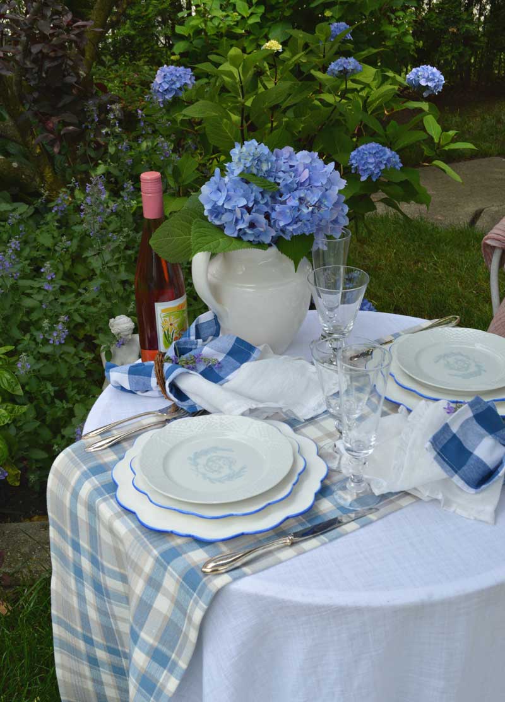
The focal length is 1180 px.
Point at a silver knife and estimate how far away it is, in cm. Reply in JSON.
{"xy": [278, 543], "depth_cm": 142.4}
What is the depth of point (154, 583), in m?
1.43
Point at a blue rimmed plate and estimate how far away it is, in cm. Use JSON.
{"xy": [230, 523], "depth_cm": 144.5}
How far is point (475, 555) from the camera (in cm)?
142.1
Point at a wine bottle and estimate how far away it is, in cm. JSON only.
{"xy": [157, 281], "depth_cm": 193.2}
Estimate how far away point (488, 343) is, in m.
1.81
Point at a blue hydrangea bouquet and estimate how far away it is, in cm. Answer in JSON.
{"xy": [259, 206], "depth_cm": 169.7}
